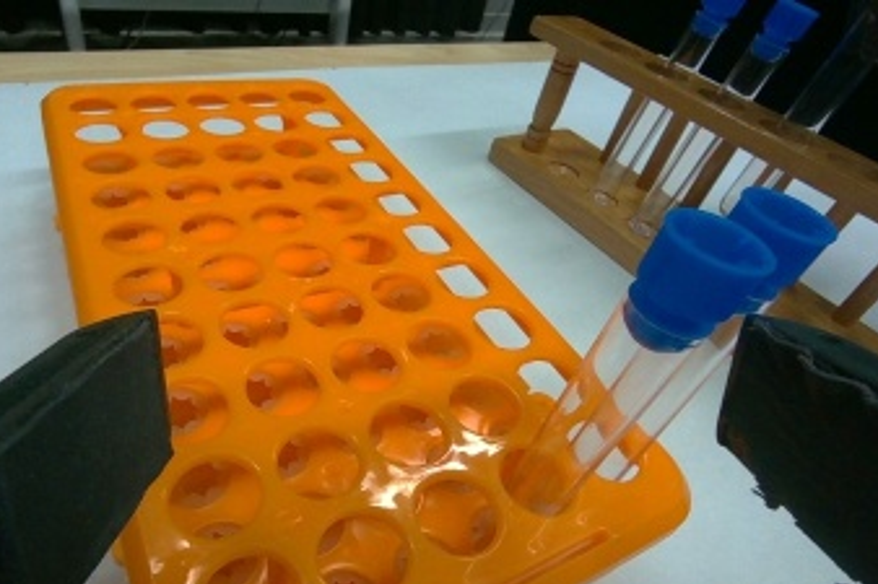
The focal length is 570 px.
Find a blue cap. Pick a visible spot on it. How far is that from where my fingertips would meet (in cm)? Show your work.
Where the fingertips would meet: pixel (437, 349), depth ≈ 11.4 cm
Blue cap: pixel (705, 266), depth ≈ 7.9 cm
Forward = object depth − fingertip depth = 7.9 − 11.4 = -3.5 cm
Right of the fingertips ≈ 3.5 cm
Down from the fingertips ≈ -1.4 cm
Straight-line distance = √(forward² + right² + down²) = √((-3.5)² + 3.5² + (-1.4)²) = 5.1 cm
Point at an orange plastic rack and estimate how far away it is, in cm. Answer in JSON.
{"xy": [359, 349], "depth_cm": 15.4}
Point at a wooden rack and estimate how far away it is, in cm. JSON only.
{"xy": [549, 159], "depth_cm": 33.5}
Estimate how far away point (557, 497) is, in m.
0.123
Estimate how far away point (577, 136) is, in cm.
36.8
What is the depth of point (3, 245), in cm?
22.5
